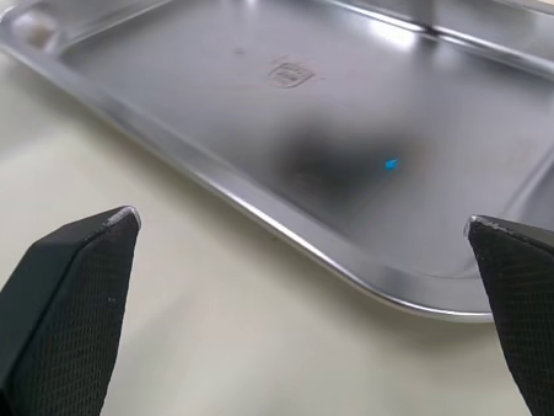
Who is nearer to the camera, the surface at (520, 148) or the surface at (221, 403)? For the surface at (520, 148) versus the surface at (221, 403), closer to the camera is the surface at (221, 403).
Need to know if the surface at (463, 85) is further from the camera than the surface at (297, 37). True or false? false
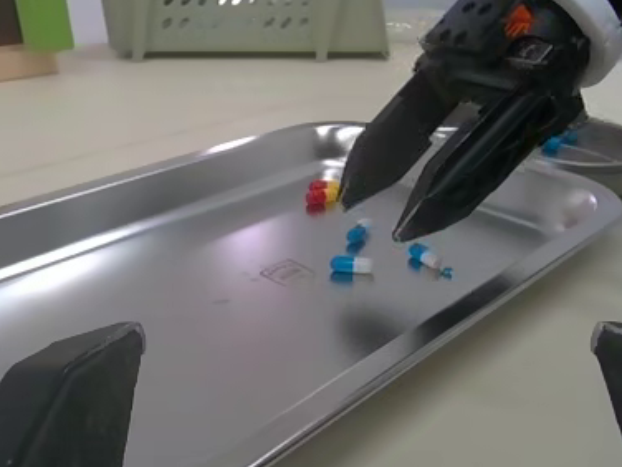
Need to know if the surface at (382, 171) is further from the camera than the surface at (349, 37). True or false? false
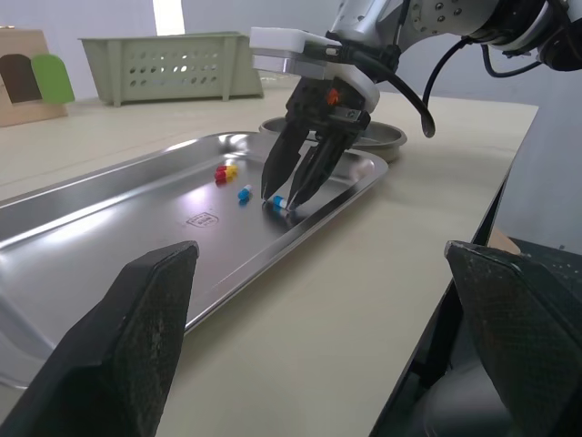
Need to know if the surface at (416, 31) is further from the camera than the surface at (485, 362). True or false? true
